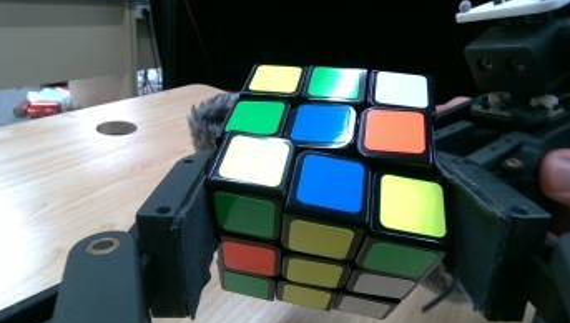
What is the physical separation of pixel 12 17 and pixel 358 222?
170.9 cm

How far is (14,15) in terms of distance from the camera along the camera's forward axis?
4.395ft

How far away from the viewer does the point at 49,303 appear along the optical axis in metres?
0.065

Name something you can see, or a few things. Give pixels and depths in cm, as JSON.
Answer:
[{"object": "cube", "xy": [324, 197], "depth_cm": 8.4}]

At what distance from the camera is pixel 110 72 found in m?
1.760

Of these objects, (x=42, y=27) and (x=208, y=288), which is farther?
(x=42, y=27)

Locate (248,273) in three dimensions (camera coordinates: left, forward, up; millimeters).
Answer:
(11, 110, -35)

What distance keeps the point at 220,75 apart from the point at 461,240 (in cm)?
148.2

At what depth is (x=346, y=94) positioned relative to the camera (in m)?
0.109

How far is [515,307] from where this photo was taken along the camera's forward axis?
2.85 inches

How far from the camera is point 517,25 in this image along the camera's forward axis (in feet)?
0.559

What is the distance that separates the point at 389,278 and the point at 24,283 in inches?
9.80

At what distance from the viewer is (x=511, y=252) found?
2.71 inches

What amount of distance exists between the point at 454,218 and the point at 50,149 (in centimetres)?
43.3

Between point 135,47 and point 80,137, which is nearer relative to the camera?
point 80,137

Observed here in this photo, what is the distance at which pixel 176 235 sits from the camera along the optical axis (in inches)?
2.82

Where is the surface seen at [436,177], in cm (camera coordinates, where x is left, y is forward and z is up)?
(-3.9, 9.2, -0.4)
